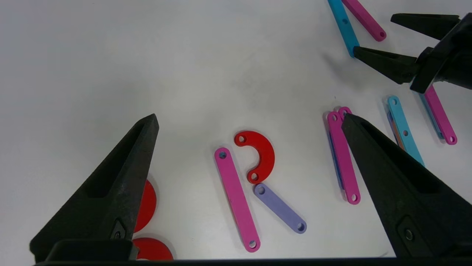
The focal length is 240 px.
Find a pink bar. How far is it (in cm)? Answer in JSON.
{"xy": [225, 164], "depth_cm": 29.3}
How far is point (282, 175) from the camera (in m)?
0.317
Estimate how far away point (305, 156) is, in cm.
32.8
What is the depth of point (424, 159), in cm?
37.0
